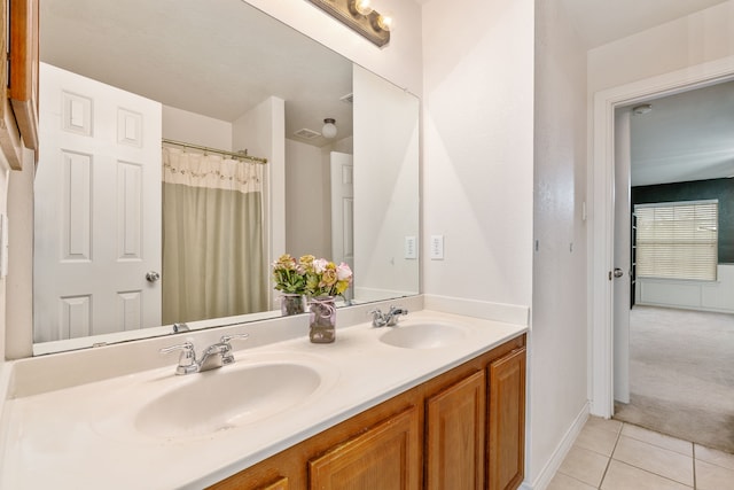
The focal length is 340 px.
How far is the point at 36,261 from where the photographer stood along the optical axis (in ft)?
2.72

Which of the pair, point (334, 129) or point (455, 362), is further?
point (334, 129)

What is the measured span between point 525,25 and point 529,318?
4.32ft

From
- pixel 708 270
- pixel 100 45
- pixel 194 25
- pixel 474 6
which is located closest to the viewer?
pixel 100 45

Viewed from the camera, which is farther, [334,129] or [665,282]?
[665,282]

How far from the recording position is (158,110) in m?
1.04

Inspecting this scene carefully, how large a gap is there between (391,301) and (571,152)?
55.9 inches

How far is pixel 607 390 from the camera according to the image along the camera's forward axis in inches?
89.5

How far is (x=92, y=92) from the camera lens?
0.91 meters

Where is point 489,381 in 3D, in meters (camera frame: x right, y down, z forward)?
(0.46, 0.51, 1.26)

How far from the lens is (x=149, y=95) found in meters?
1.02

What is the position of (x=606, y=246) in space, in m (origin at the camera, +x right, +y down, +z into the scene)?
(1.61, 0.01, 2.28)

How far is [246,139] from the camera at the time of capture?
1237 millimetres

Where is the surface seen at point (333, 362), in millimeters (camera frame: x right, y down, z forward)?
(-102, 354, 1023)

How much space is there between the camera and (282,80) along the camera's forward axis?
4.61ft

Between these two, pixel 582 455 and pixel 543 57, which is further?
pixel 582 455

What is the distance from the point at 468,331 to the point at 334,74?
1.30 meters

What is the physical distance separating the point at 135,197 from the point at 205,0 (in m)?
0.71

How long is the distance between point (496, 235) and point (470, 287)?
29cm

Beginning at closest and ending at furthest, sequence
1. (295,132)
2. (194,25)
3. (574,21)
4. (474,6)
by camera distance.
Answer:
(194,25)
(295,132)
(474,6)
(574,21)

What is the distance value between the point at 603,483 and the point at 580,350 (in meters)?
0.76

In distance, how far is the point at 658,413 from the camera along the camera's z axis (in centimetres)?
228

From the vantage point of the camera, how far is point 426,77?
192 centimetres
